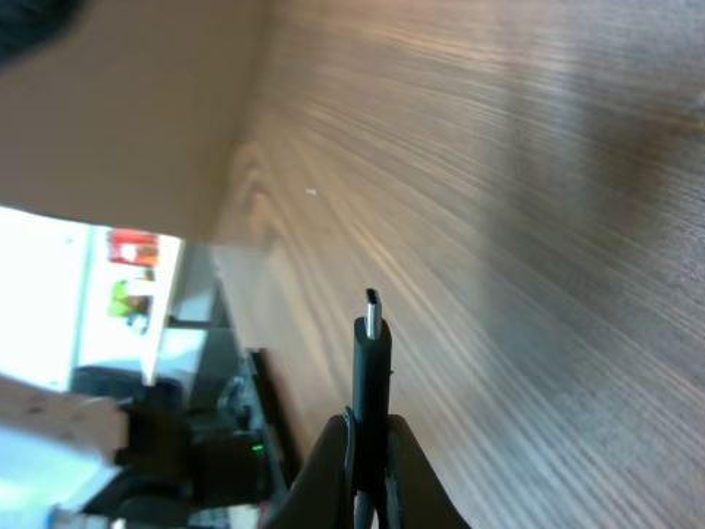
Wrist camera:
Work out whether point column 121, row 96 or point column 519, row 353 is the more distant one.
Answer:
point column 121, row 96
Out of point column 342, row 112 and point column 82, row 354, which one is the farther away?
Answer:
point column 82, row 354
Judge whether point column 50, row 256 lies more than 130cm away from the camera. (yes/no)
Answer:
Yes
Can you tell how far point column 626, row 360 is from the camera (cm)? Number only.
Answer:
18.1
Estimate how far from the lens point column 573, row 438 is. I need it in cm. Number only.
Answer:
19.7
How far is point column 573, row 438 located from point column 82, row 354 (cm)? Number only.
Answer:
269.1
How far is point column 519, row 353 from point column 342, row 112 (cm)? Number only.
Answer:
29.9
